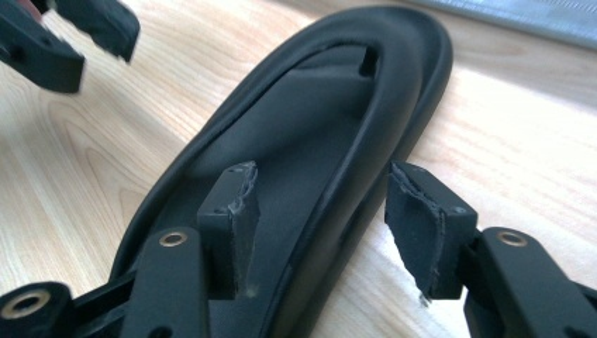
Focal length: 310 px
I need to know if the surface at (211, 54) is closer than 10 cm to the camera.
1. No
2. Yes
1
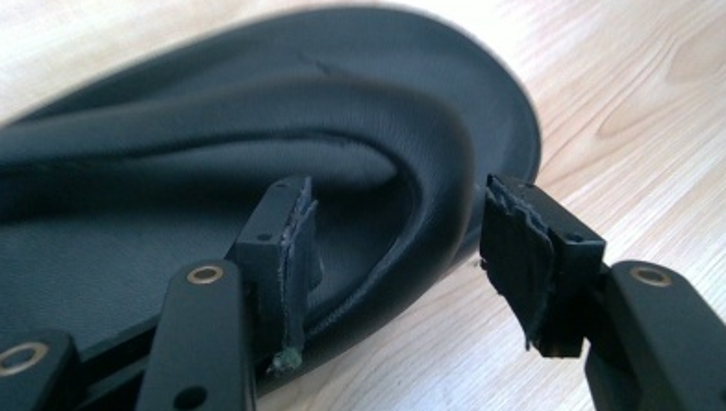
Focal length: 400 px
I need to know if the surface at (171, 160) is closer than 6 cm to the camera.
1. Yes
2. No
2
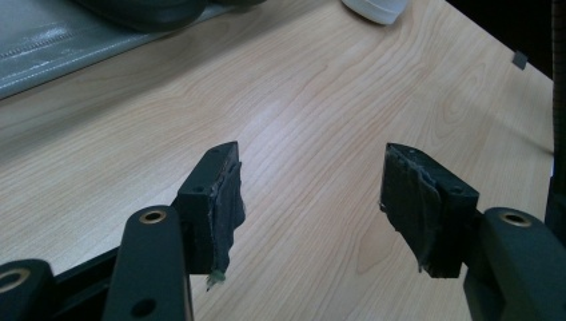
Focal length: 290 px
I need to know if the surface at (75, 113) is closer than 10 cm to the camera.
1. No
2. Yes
1
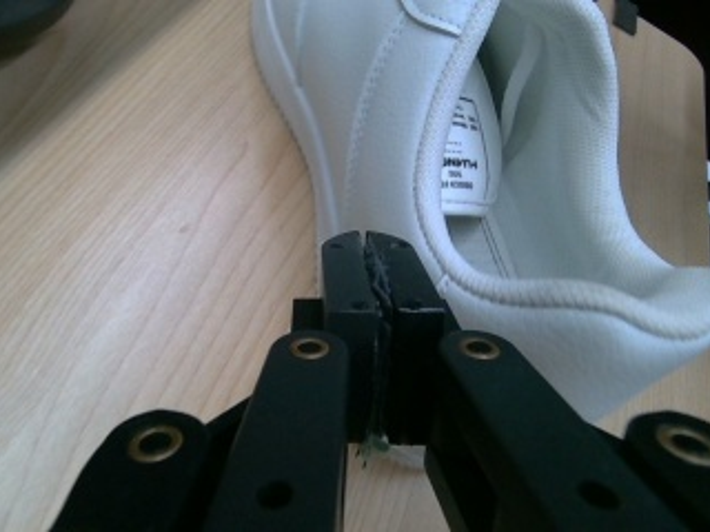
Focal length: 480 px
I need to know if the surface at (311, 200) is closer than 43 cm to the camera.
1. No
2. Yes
2
